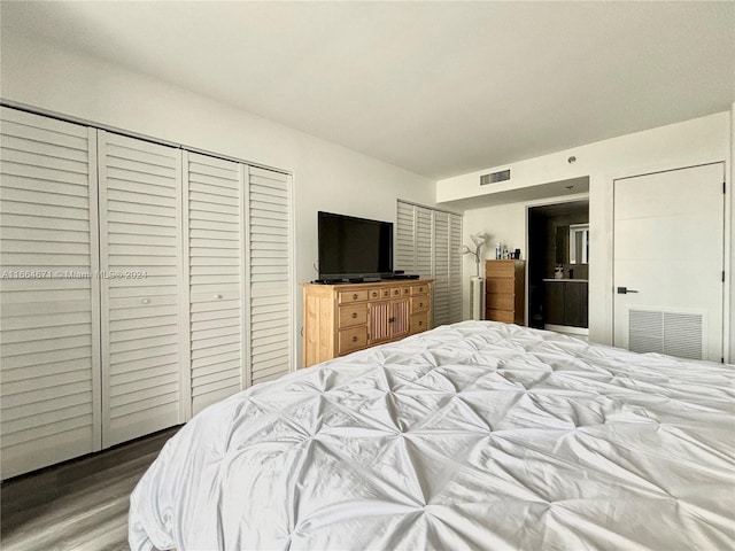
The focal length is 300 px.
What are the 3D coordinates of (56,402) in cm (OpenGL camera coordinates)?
(-184, -75, -176)

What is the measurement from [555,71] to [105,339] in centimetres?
346

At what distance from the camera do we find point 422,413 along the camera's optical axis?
94cm

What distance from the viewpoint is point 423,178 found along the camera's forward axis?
429 centimetres

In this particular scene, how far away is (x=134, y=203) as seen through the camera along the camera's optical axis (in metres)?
2.05

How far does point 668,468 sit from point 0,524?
8.45ft

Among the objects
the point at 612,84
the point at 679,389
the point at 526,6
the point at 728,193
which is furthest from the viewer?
the point at 728,193

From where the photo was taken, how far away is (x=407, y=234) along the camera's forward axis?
4.11 meters

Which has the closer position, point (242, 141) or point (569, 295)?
point (242, 141)

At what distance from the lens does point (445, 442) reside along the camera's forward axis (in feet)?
2.57

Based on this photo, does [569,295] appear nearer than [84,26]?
No

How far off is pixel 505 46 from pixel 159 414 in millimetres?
3345

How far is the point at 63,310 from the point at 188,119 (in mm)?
1536

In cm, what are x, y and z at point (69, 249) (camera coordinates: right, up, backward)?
(-181, 16, -181)

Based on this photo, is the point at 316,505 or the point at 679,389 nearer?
the point at 316,505

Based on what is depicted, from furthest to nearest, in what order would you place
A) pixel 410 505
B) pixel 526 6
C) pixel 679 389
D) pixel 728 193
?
pixel 728 193 → pixel 526 6 → pixel 679 389 → pixel 410 505

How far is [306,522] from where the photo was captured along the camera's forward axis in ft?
1.90

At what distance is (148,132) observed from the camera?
2068 mm

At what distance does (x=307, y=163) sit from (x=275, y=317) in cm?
154

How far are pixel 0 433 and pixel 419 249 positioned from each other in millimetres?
4008

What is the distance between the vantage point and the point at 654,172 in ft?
9.55

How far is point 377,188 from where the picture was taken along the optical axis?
3.66 metres

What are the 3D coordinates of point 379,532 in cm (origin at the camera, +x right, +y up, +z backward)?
(2, -46, -53)
